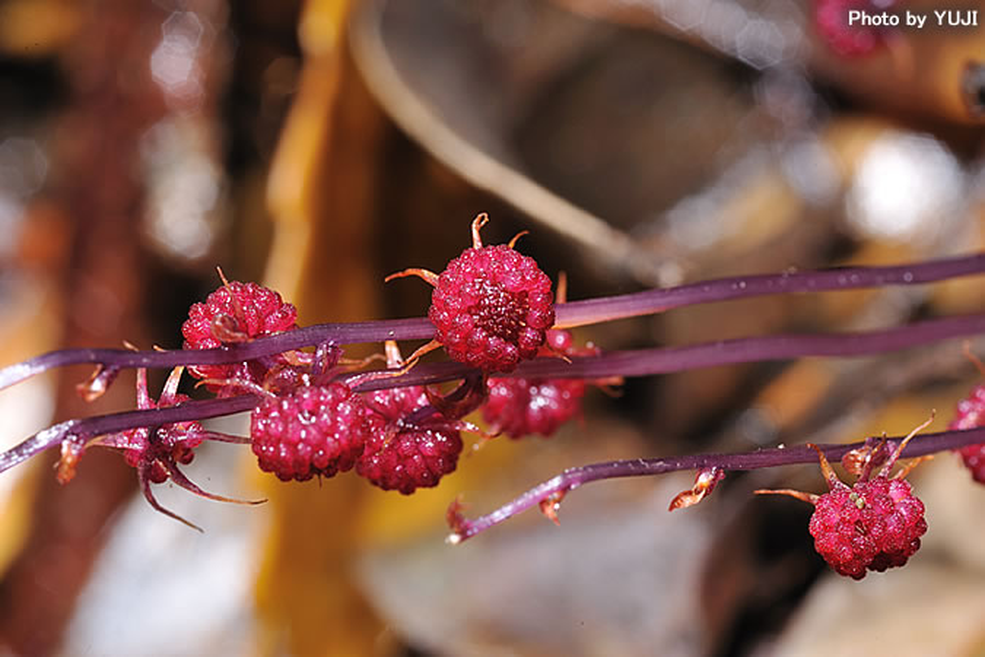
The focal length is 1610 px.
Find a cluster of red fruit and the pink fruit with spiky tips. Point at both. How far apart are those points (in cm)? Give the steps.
Cluster of red fruit: pixel (375, 421), depth ≈ 4.2 cm
Pink fruit with spiky tips: pixel (158, 447), depth ≈ 4.0 cm
Offset across the image ≈ 0.5 cm
Depth offset = 4.2 − 4.0 = 0.2 cm
Distance = √(offset across the image² + depth offset²) = √(0.5² + 0.2²) = 0.5 cm
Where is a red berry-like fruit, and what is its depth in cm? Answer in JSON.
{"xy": [866, 516], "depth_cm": 4.1}
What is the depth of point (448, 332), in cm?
4.0
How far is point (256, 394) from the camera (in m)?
0.040
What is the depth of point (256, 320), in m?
0.040
